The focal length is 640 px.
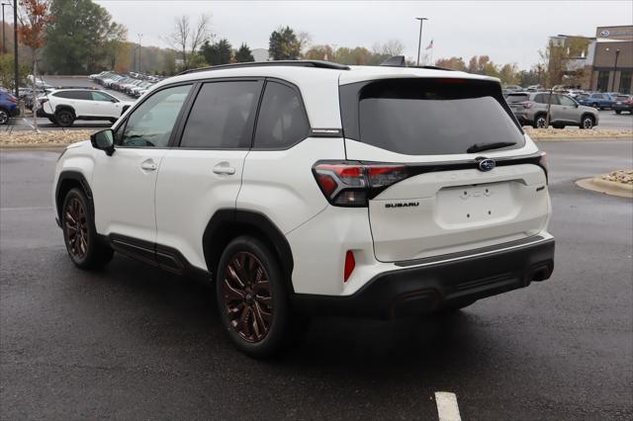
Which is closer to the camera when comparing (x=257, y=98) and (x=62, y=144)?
(x=257, y=98)

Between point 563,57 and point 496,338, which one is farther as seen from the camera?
point 563,57

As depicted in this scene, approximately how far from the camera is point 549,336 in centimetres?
445

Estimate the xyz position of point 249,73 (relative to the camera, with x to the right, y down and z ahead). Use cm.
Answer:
(-44, -90, 416)

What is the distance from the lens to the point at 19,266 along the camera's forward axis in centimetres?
600

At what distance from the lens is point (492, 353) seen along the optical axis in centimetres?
416

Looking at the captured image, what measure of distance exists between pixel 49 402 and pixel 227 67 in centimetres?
243

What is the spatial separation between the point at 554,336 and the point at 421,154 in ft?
6.15

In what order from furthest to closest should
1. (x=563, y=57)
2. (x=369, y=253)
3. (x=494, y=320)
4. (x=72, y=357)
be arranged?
(x=563, y=57)
(x=494, y=320)
(x=72, y=357)
(x=369, y=253)

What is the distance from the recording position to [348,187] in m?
3.30

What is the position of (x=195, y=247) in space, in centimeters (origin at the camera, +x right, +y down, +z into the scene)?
(-82, 25, 431)

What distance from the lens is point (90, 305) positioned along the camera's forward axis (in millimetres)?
4965

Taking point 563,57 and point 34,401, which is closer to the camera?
point 34,401

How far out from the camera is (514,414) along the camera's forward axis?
11.0 ft

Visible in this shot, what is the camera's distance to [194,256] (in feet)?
14.3

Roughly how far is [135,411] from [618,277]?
467 cm

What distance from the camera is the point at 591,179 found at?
12.5 metres

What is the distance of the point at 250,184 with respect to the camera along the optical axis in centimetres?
381

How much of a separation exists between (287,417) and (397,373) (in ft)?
2.77

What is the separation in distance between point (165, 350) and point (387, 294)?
163 cm

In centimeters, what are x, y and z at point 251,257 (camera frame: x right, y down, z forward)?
(-40, 29, 388)

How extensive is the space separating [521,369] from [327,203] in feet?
5.51

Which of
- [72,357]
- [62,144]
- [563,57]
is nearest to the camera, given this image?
[72,357]
